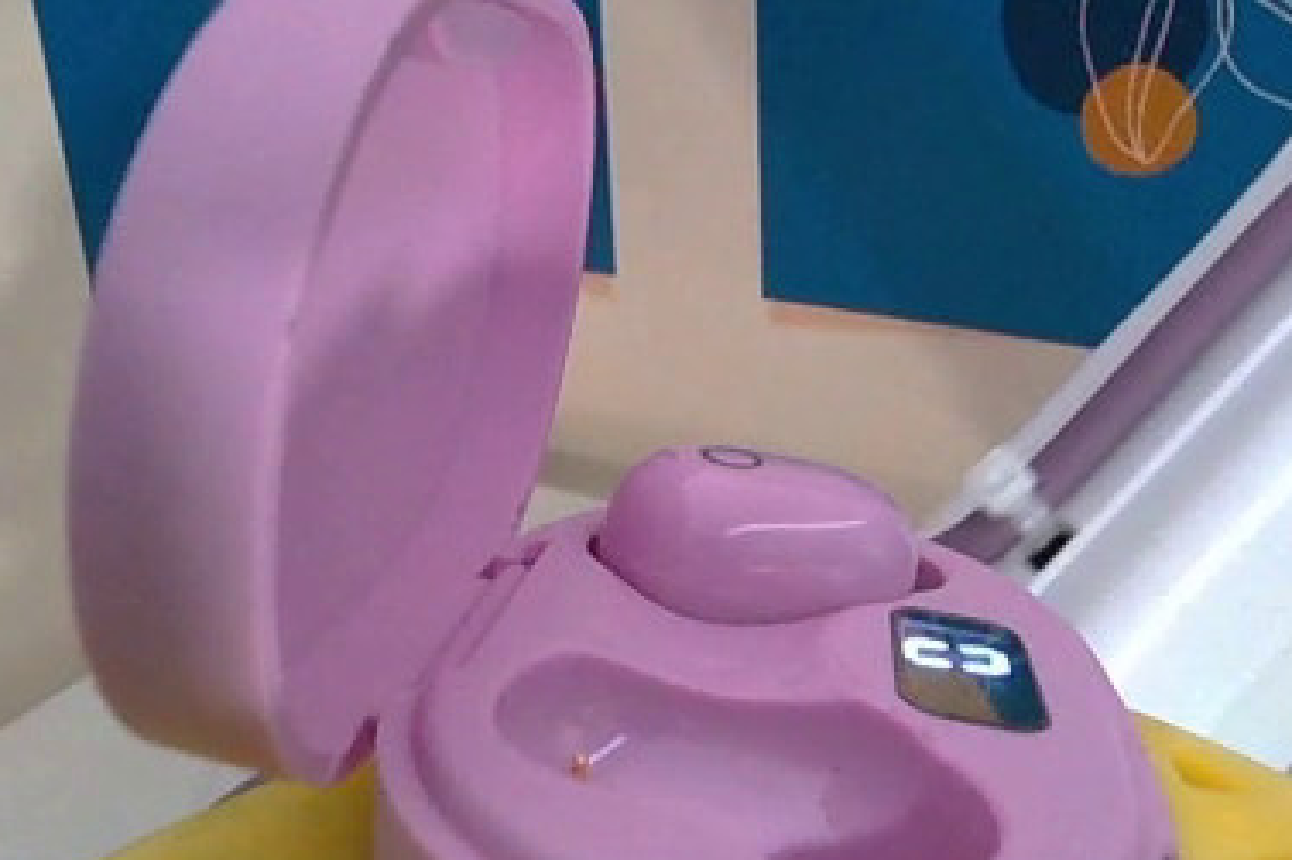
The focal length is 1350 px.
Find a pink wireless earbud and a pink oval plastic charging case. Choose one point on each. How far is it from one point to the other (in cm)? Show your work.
Pink wireless earbud: at (714, 532), depth ≈ 7.8 cm
Pink oval plastic charging case: at (776, 824), depth ≈ 6.5 cm
Offset across the image ≈ 1.2 cm
Depth offset = 7.8 - 6.5 = 1.3 cm
Total distance = √(offset across the image² + depth offset²) = √(1.2² + 1.3²) = 1.8 cm
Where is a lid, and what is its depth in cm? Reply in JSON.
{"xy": [340, 560], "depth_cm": 7.4}
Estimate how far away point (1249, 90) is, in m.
0.688
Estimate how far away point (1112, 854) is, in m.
0.061
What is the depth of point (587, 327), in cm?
93.6
